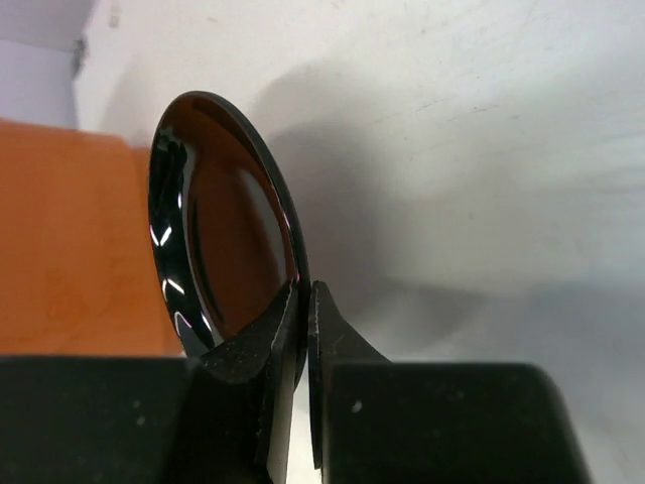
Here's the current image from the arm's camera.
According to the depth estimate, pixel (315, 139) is 21 centimetres from the camera.
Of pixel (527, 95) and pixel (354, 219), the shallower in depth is pixel (527, 95).
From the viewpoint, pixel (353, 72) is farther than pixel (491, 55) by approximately 5 centimetres.
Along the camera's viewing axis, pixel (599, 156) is 11 centimetres out.
